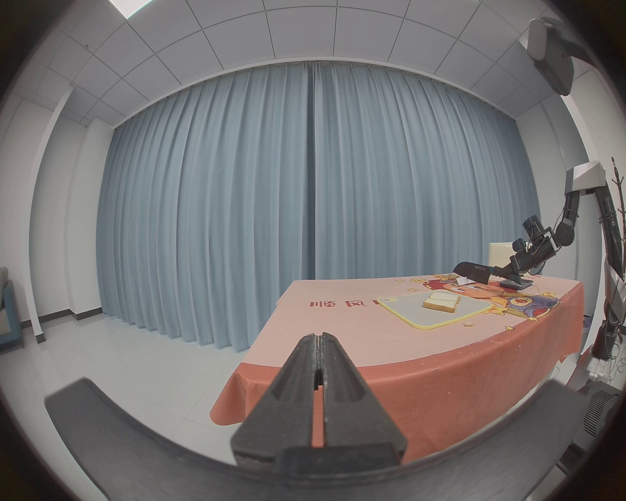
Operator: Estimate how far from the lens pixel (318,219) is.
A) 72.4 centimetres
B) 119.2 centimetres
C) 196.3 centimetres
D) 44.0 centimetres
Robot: B
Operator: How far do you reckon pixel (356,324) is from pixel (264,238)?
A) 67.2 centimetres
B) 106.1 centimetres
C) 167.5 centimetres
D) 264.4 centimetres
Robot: B
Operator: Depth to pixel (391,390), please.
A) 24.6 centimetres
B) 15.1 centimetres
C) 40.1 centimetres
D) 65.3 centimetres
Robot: B
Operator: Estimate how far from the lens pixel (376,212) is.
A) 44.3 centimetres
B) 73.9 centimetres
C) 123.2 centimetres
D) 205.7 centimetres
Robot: C
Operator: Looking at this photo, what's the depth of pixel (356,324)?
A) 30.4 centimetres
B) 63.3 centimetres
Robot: A
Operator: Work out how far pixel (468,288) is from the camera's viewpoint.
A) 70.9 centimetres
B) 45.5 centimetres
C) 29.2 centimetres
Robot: B
